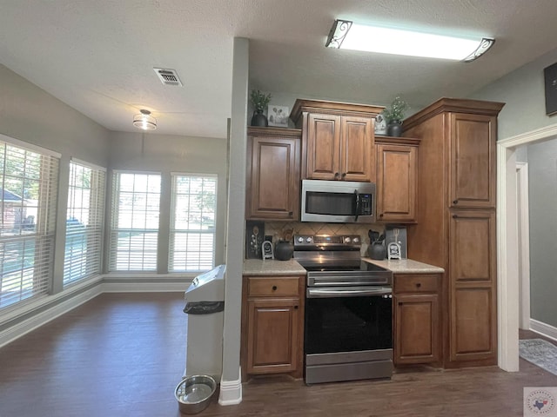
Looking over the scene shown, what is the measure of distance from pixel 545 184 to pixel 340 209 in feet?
8.66

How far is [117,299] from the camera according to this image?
158 inches

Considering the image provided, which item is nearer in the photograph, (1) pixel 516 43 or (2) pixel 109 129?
(1) pixel 516 43

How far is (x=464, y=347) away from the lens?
2262 millimetres

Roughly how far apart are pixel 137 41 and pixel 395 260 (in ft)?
10.4

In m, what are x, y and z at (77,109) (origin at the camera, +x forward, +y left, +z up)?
(3.50, 2.83, 1.40)

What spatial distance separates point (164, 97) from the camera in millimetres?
3092

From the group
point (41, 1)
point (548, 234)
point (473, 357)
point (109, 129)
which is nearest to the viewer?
point (41, 1)

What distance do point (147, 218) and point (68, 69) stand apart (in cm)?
254

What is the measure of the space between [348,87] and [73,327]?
4.23 metres

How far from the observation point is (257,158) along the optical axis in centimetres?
241

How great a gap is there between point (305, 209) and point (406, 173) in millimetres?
1175

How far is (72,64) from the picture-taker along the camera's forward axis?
95.2 inches

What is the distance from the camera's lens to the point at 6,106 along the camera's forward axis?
2.54 metres

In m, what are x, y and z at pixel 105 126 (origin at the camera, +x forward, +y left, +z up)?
(4.19, 2.90, 1.38)

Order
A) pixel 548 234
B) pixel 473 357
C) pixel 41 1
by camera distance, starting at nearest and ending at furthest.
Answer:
pixel 41 1 → pixel 473 357 → pixel 548 234

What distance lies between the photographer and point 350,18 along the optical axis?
1.76 meters

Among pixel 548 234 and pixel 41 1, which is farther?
pixel 548 234

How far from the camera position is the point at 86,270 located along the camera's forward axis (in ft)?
13.1

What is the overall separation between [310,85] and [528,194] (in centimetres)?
309

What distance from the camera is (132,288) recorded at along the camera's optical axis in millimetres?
4387

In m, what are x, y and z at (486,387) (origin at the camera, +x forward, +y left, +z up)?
(2.04, -1.71, -1.47)
